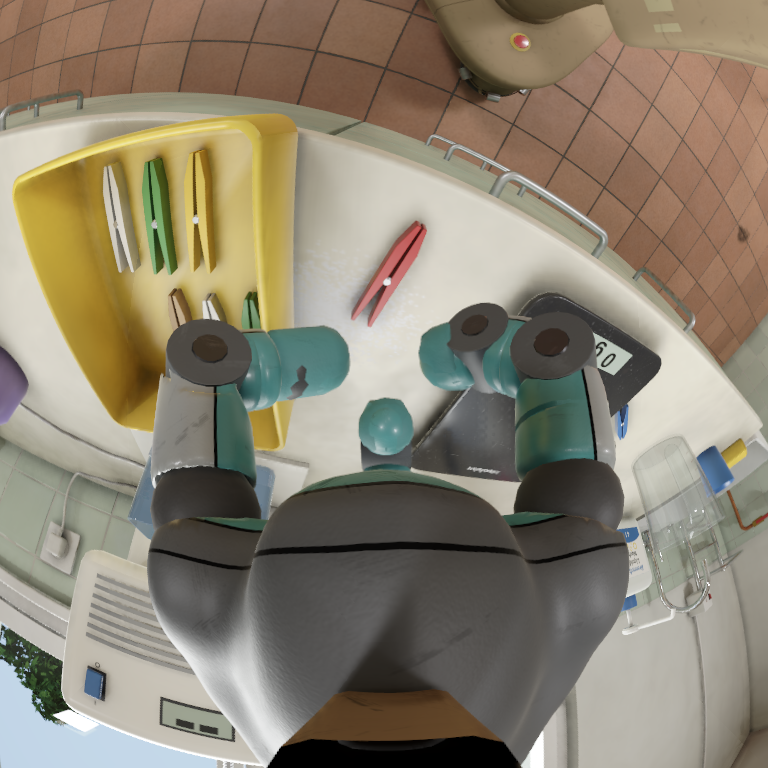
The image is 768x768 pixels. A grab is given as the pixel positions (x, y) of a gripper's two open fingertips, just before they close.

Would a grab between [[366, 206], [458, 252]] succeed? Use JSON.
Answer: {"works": true}

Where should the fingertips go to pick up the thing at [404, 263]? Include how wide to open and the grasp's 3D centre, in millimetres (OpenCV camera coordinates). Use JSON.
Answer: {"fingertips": [[360, 259], [415, 286]], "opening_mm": 37, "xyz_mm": [3, -65, 183]}

